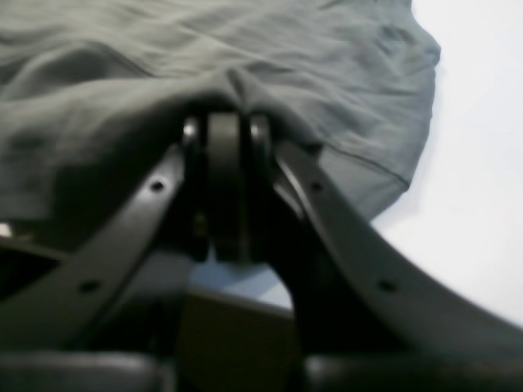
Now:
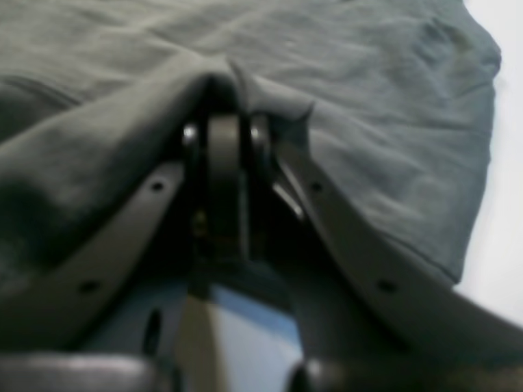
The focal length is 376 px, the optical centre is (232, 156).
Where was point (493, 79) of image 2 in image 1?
[434, 67]
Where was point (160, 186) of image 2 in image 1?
on the gripper
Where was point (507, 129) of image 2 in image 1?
[446, 101]
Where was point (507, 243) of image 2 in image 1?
[445, 171]
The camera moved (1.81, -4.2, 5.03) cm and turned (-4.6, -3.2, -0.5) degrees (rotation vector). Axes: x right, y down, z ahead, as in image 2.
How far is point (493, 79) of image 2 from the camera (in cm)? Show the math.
Same point in image 1: (434, 67)
Lens distortion: small
Without the rotation = (434, 67) rotated by (4.6, 3.2, 0.5) degrees = (468, 33)
Shift in y = 33 - 79 = -46 px
Pixels from centre = 33 - 156 = -123 px
Depth = (focal length * move down - pixels from centre * move ahead) / shift = (376 * (-4.2) - (-123) * 5.03) / (-46) = (-1579.2 - (-618.69)) / (-46) = -960.51 / (-46) = 20.9 cm
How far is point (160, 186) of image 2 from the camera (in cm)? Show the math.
Same point in image 1: it moves with the camera, so can't triangulate
Depth by eye: about 8.7 cm
